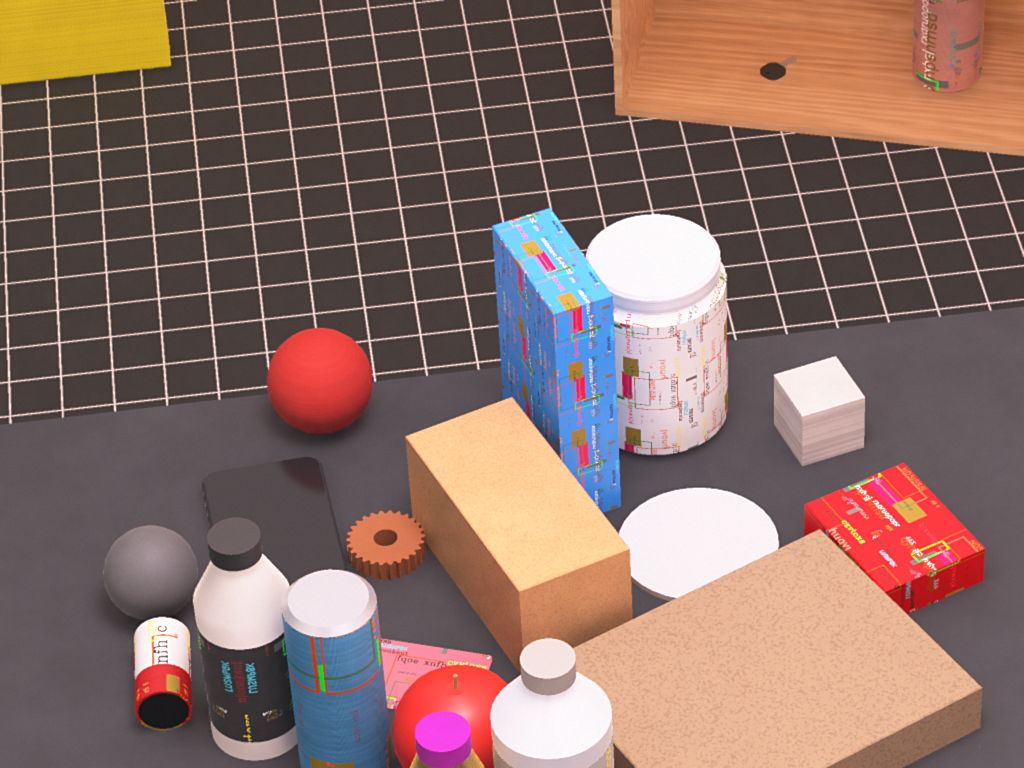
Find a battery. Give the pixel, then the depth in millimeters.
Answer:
[162,674], 2174 millimeters

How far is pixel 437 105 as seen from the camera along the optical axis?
3.939m

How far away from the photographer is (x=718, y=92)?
12.859 ft

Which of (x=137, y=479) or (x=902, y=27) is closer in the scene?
(x=137, y=479)

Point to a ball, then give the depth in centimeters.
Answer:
(319, 381), 232.7 centimeters

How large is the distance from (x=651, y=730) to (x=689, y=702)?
0.030 meters

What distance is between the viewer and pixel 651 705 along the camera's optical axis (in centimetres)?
213.5

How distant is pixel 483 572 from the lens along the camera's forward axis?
2204mm

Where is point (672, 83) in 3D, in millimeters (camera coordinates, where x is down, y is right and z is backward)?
(-316, 169, -3935)

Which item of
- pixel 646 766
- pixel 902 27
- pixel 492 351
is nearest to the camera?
pixel 646 766

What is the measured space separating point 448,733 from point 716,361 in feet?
1.286

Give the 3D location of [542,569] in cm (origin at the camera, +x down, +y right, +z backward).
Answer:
(10.7, 1.8, -216.4)

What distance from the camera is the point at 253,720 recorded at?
214.2cm

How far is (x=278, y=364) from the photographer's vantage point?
92.16 inches

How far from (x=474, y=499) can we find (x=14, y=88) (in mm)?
1896

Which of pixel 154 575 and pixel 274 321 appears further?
pixel 274 321

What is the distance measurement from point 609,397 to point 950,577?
230mm

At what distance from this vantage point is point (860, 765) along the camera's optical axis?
2.111m

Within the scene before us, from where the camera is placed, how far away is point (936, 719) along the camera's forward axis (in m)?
2.127
